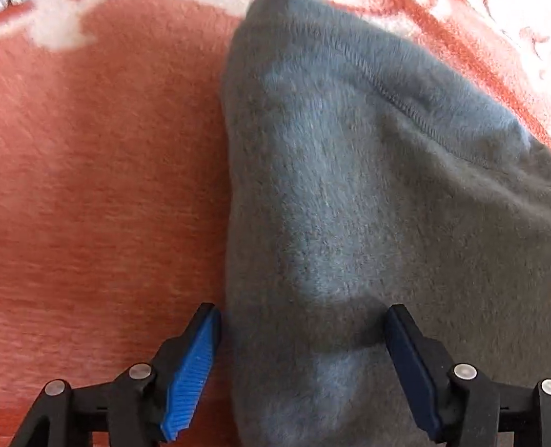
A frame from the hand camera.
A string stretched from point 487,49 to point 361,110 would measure 310 mm.
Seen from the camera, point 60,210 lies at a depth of 123 mm.
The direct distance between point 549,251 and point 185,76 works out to 234 mm.
